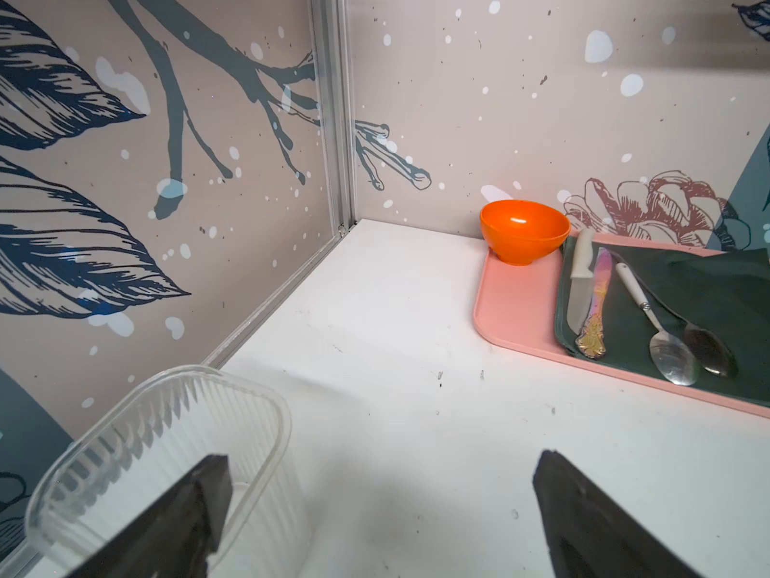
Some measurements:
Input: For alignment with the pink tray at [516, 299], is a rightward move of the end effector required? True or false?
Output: True.
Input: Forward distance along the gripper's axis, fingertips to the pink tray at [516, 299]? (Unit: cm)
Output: 27.4 cm.
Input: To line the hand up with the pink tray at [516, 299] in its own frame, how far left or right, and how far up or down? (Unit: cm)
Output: Right: 15.8 cm, down: 10.3 cm.
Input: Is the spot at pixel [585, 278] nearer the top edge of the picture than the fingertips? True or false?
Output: True.
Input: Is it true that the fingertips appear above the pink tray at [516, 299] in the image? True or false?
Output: False.
